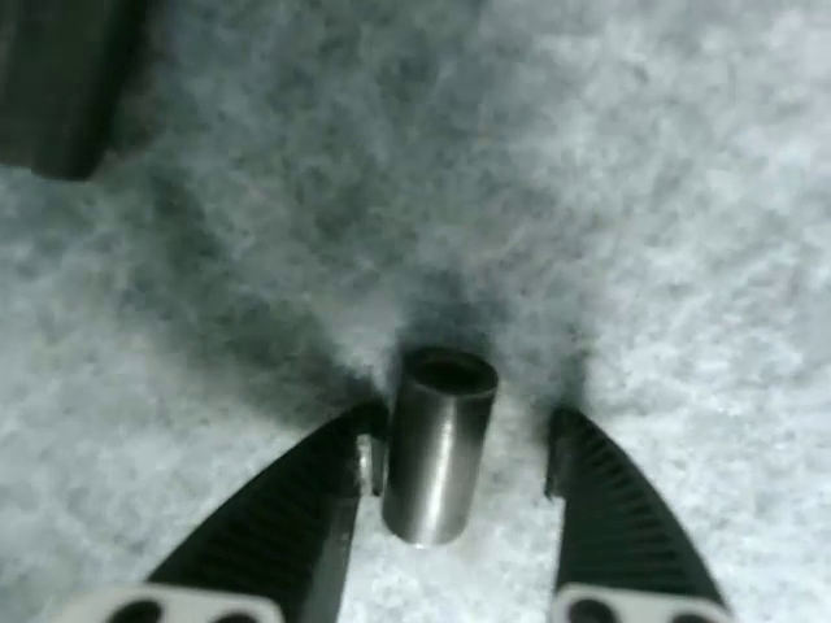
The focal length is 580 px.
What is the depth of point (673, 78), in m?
0.09
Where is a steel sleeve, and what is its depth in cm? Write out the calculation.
Location: (442, 441)
Endpoints: (413, 543), (455, 350)
Apparent size = √((455 − 413)² + (543 − 350)²) = 198 px
True size ≈ 3.8 cm
Depth = focal length × true size / apparent size = 580 × 3.8 / 198 = 11.1 cm
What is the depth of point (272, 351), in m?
0.11
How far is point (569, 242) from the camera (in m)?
0.10
